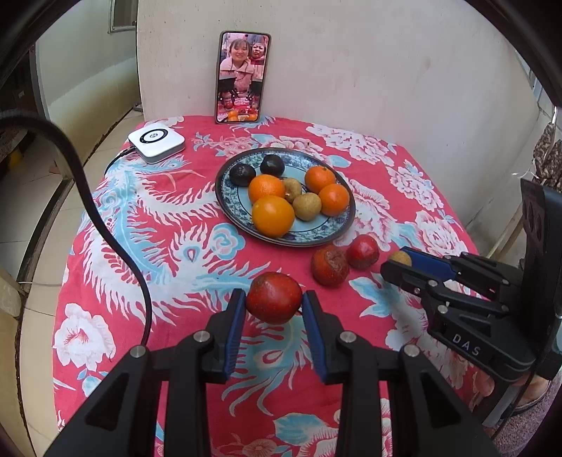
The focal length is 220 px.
### Estimate the camera's range to pixel <206, 97>. Measure in centimeters.
29.0 centimeters

### Camera distance of pixel <353, 255>, in centimeters?
17.4 centimeters

### How far back from the lens is pixel <408, 310>, in centimeters?
17.0 centimeters

### Estimate the camera's range to pixel <437, 230>. Measure in centimeters.
25.0 centimeters

### Quick check: how far is pixel <353, 255> from pixel <206, 97>, in centimeters?
32.9 centimeters

### Pixel <147, 308> is how far from pixel <437, 230>, in centimeters?
35.9 centimeters

### Give the depth of pixel <213, 407> relative to the camera. Measure in centimeters.
10.7 centimeters

